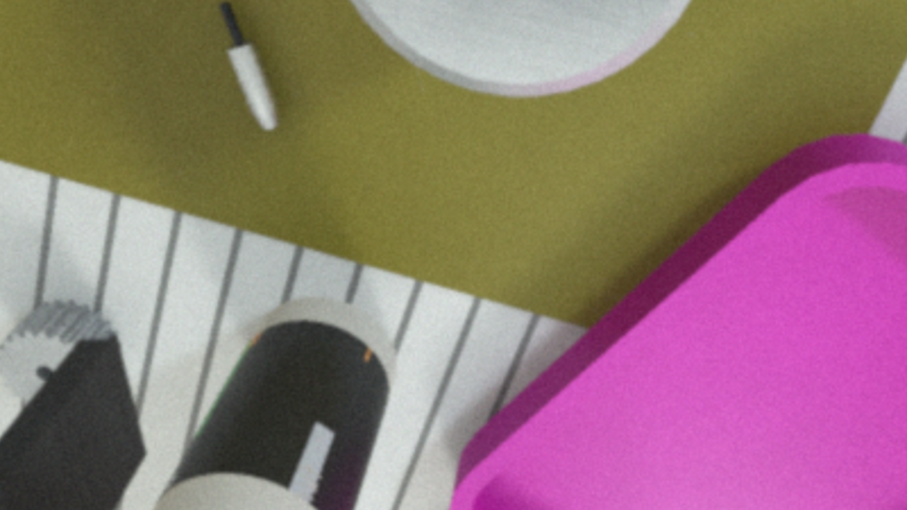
### Which way to the bottle from the tool tip, left or right?
1: right 2: left
2

### How far does the hand need to go straight ahead to be even with the bottle?
1: 5.9cm 2: 25.4cm 3: 2.8cm 4: 12.2cm
4

### With 28cm more along my pointing direction, would I still be short of the gear?
1: Yes 2: No
2

### Do you need to move left to be aligned with the plug?
1: No 2: Yes
2

### How far does the tray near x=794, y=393 sit from the gripper fingertips?
1: 41.2cm 2: 25.8cm 3: 16.2cm 4: 10.1cm
2

### Should you shift left or right to be lined up with the gear?
1: left 2: right
1

